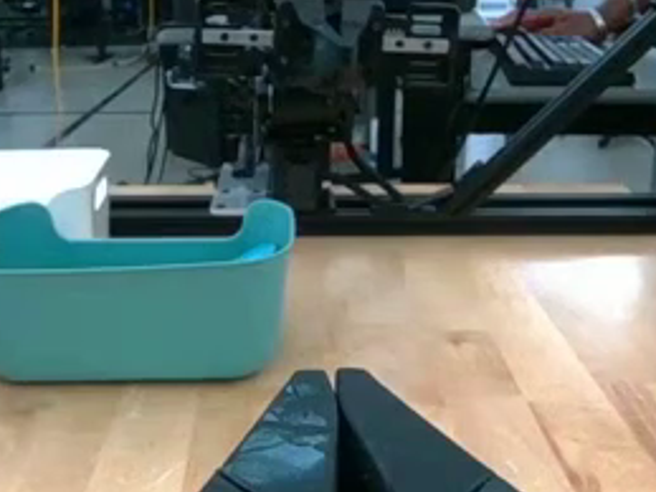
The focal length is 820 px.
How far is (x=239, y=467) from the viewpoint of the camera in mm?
75

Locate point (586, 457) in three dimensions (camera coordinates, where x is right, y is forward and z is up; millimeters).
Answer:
(130, 427, -108)

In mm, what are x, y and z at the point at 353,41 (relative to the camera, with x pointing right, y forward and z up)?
(16, 571, 139)

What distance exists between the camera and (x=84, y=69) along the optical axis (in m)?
4.07

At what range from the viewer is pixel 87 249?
23.01 inches

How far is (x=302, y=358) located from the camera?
1.753 feet

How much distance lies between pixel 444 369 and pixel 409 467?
45.3 centimetres

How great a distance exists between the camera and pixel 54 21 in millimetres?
4013

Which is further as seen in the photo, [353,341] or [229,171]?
[229,171]

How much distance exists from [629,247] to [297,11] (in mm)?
395

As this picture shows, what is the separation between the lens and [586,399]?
1.606ft

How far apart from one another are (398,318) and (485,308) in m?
0.07

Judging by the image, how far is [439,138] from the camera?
1.10 meters

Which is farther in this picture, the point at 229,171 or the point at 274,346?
the point at 229,171

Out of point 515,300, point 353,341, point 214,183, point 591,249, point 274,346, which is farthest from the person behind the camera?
point 214,183

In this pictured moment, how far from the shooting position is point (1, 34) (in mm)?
4182

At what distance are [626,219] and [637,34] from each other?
0.17 metres

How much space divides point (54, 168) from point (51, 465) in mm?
372

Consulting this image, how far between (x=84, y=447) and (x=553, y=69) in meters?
1.01

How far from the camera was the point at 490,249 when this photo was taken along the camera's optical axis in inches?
29.72

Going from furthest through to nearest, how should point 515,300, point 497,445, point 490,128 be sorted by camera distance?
point 490,128
point 515,300
point 497,445

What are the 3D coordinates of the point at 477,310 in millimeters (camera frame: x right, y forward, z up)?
(108, 617, -48)
